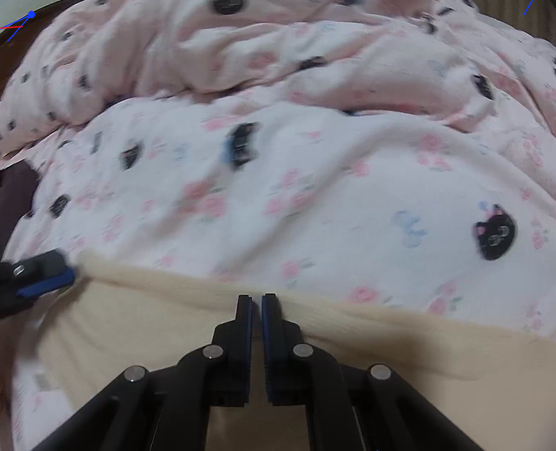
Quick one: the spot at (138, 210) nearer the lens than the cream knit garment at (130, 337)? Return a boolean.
False
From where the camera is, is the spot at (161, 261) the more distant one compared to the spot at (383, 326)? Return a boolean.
True
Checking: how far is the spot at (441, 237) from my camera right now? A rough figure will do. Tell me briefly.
The spot at (441, 237) lies at roughly 4in from the camera.
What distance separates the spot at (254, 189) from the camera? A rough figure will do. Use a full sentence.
The estimated depth of the spot at (254, 189) from the camera is 5in.
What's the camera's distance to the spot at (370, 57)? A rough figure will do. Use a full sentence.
The estimated depth of the spot at (370, 57) from the camera is 6in.
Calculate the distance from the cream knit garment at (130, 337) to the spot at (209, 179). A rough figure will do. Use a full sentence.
The Euclidean distance from the cream knit garment at (130, 337) to the spot at (209, 179) measures 4in.
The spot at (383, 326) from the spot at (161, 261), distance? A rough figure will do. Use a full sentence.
The spot at (161, 261) lies at a distance from the spot at (383, 326) of about 6in.
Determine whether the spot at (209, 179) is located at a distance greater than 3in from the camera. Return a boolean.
True
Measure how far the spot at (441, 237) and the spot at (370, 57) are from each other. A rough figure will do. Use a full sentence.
The spot at (370, 57) lies at a distance from the spot at (441, 237) of about 5in.
